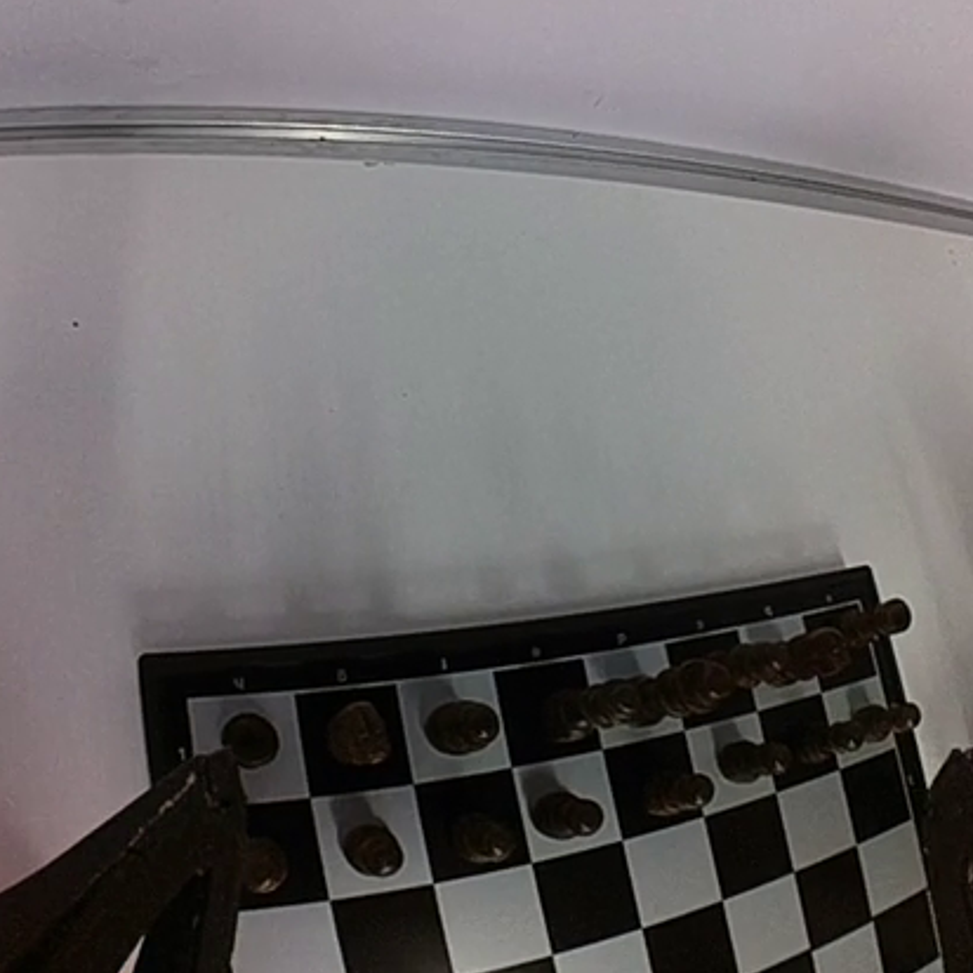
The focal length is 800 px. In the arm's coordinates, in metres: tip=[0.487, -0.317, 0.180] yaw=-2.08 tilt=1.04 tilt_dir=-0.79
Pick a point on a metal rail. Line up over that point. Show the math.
Metal rail: pixel (10, 130)
Going straight down, the gripper lands at: (371, 813)
Offset right in the picture ~ -0.206 m
Offset up in the picture ~ 0.247 m
Picture right, in the arm's axes = (cos(yaw), sin(yaw)) = (cos(-2.08), sin(-2.08)) = (-0.487, -0.873)
Picture up, in the arm's axes = (-sin(yaw), cos(yaw)) = (0.873, -0.487)
Move = offset right * picture right + offset up * picture up = -0.206 * (-0.487, -0.873) + 0.247 * (0.873, -0.487) = (0.316, 0.060) m
Goal = tip + move = (0.487, -0.317) + (0.316, 0.060) = (0.803, -0.257) m
Distance to move = sqrt(0.316**2 + 0.060**2) = 0.322 m
Lined up before the move (within 0.02 m)? 0.322 >= 0.02, so no
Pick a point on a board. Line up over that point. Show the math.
Board: pixel (790, 879)
Going straight down, the gripper lands at: (371, 813)
Offset right in the picture ~ 0.148 m
Offset up in the picture ~ -0.024 m
Picture right, in the arm's axes = (cos(yaw), sin(yaw)) = (cos(-2.08), sin(-2.08)) = (-0.487, -0.873)
Picture up, in the arm's axes = (-sin(yaw), cos(yaw)) = (0.873, -0.487)
Move = offset right * picture right + offset up * picture up = 0.148 * (-0.487, -0.873) + (-0.024) * (0.873, -0.487) = (-0.093, -0.118) m
Goal = tip + move = (0.487, -0.317) + (-0.093, -0.118) = (0.394, -0.435) m
Distance to move = sqrt((-0.093)**2 + (-0.118)**2) = 0.150 m
Lined up before the move (within 0.02 m)? 0.150 >= 0.02, so no
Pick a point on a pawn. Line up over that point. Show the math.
Pawn: pixel (566, 816)
Going straight down, the gripper lands at: (371, 813)
Offset right in the picture ~ 0.055 m
Offset up in the picture ~ 0.002 m
Picture right, in the arm's axes = (cos(yaw), sin(yaw)) = (cos(-2.08), sin(-2.08)) = (-0.487, -0.873)
Picture up, in the arm's axes = (-sin(yaw), cos(yaw)) = (0.873, -0.487)
Move = offset right * picture right + offset up * picture up = 0.055 * (-0.487, -0.873) + 0.002 * (0.873, -0.487) = (-0.025, -0.049) m
Goal = tip + move = (0.487, -0.317) + (-0.025, -0.049) = (0.462, -0.366) m
Distance to move = sqrt((-0.025)**2 + (-0.049)**2) = 0.055 m
Lined up before the move (within 0.02 m)? 0.055 >= 0.02, so no
